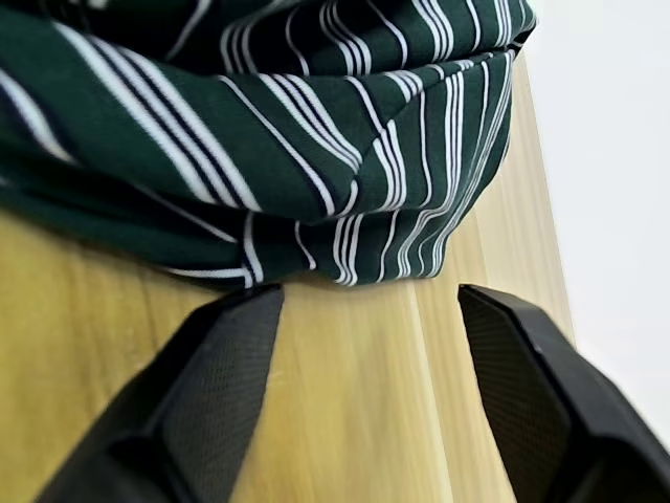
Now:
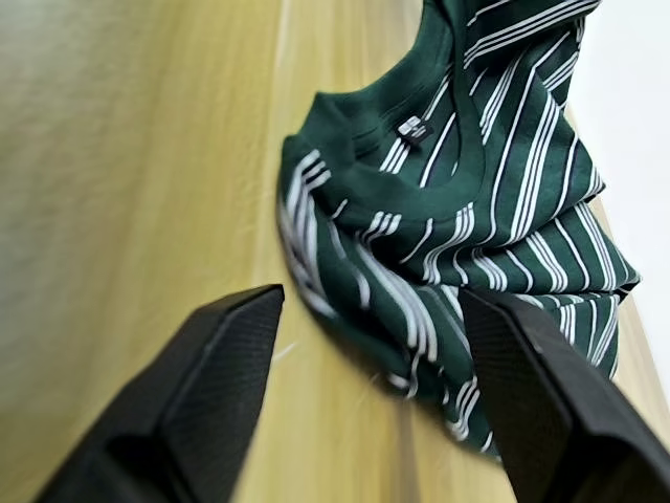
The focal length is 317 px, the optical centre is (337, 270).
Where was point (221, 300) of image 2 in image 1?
on the gripper
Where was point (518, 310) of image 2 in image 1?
on the gripper
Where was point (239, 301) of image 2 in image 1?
on the gripper
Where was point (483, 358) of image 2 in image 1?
on the gripper
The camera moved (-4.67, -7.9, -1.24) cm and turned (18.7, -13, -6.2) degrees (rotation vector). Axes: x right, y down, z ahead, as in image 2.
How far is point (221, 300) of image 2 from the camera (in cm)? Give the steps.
Same point in image 1: it moves with the camera, so can't triangulate
Depth by eye ≈ 7.7 cm
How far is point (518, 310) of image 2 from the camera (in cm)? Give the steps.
Same point in image 1: it moves with the camera, so can't triangulate
Depth by eye ≈ 7.0 cm
